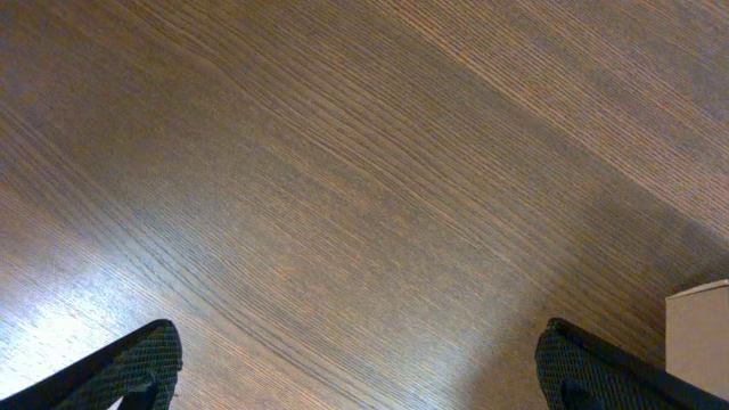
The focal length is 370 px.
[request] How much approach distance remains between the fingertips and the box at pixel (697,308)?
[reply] 0.115 m
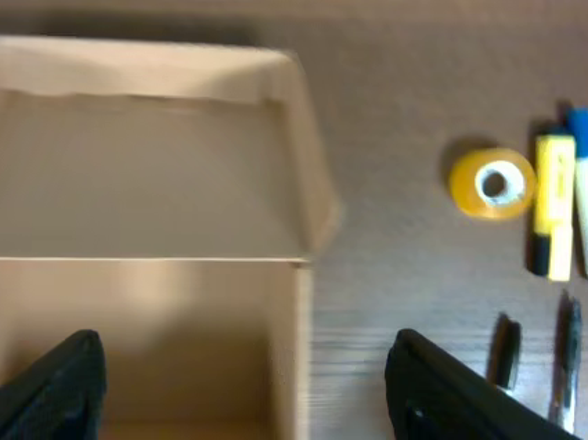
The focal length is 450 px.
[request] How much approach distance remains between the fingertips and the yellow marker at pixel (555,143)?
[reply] 0.255 m
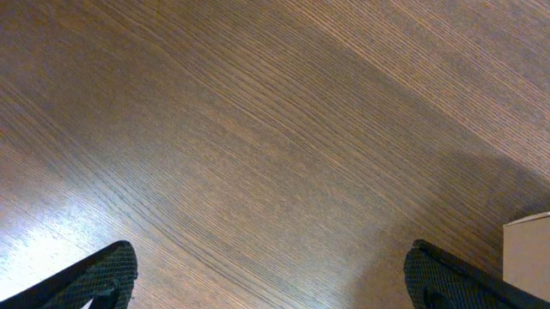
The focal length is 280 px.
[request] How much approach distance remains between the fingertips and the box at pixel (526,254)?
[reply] 0.100 m
